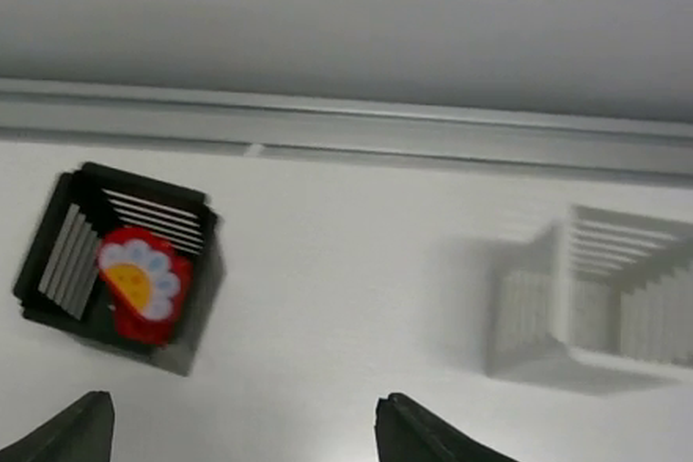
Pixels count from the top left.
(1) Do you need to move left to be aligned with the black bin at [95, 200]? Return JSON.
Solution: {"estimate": true}
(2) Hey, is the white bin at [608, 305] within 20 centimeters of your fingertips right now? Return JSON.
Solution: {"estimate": false}
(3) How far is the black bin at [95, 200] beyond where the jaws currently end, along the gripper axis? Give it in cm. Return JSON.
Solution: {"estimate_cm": 18.7}
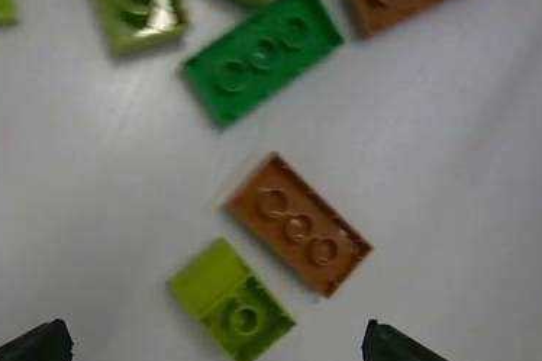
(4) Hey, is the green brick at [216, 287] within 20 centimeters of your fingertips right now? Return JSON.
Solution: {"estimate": true}
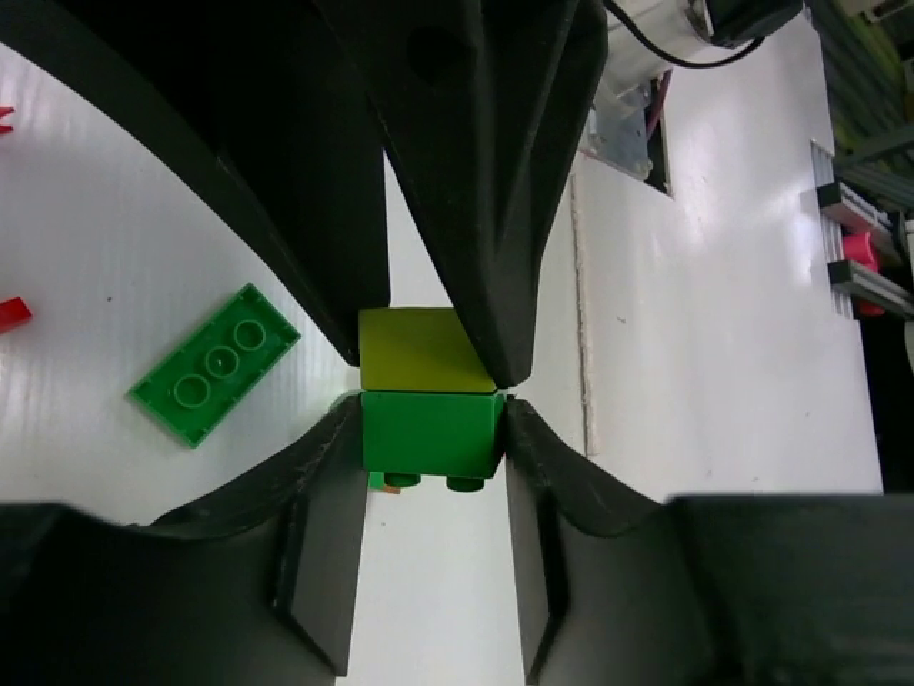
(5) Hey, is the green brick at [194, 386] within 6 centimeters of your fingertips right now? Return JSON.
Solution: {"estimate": false}
